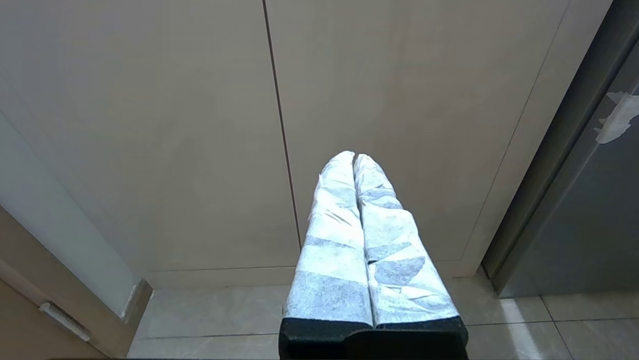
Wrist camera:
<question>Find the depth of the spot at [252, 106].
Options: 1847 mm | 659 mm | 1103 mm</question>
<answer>659 mm</answer>
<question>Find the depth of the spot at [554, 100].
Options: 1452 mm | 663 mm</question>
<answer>663 mm</answer>
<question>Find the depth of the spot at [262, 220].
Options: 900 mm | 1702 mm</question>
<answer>900 mm</answer>
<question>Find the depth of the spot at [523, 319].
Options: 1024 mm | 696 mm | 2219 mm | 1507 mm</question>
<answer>1024 mm</answer>
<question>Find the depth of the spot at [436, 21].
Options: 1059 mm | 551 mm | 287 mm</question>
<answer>551 mm</answer>
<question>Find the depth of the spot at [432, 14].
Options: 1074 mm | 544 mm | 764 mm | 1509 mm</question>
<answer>544 mm</answer>
